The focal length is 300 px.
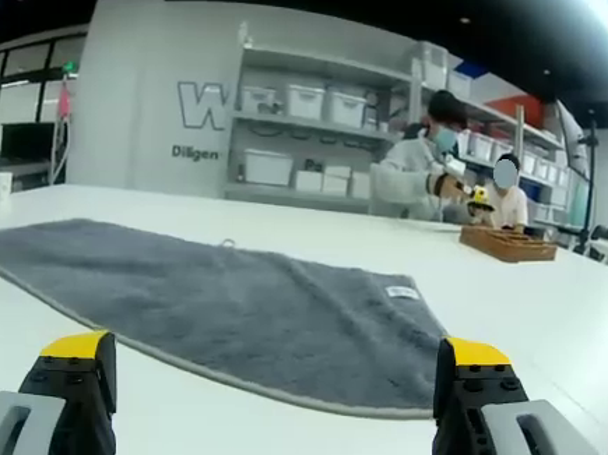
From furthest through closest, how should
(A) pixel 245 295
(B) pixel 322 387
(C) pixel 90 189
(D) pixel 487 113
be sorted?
(D) pixel 487 113 > (C) pixel 90 189 > (A) pixel 245 295 > (B) pixel 322 387

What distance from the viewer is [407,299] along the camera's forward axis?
0.416m

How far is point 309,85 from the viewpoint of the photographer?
104.73 inches

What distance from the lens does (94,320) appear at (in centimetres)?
23.5

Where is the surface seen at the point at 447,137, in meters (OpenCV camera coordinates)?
(0.716, -0.421, 1.276)

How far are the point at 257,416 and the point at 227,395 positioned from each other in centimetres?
3.2

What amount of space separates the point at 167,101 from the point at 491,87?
4.069m

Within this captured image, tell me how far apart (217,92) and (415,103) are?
1830mm

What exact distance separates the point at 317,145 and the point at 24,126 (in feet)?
11.258

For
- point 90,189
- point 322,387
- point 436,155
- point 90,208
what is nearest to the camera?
point 322,387

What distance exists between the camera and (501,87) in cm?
316.9

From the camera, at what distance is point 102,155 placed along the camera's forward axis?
225.7cm

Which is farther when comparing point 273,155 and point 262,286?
point 273,155

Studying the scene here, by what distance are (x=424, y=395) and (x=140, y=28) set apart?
321.6 centimetres

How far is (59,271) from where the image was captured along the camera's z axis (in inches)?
11.72

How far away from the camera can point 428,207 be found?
4.454 feet

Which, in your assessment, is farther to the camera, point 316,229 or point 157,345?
point 316,229

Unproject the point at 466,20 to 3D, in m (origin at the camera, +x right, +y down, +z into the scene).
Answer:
(1.755, -2.041, 2.124)

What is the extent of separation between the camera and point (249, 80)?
2.527 metres

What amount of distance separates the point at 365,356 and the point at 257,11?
3.159 meters

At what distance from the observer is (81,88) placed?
6.516 feet

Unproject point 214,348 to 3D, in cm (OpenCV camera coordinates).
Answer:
(-8.0, 11.4, 25.0)

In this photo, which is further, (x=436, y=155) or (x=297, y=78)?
(x=297, y=78)
